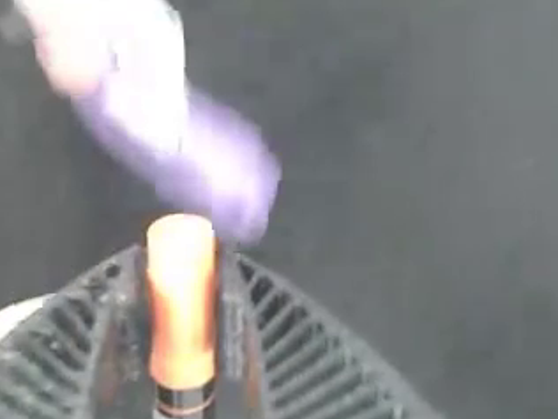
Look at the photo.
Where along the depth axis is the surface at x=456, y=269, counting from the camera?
11.7 in
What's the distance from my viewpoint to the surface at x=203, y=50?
11.6 in
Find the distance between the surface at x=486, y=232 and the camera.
11.9 in
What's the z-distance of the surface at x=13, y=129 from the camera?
10.9 in
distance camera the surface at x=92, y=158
11.0 in
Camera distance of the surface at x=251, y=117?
11.5 in
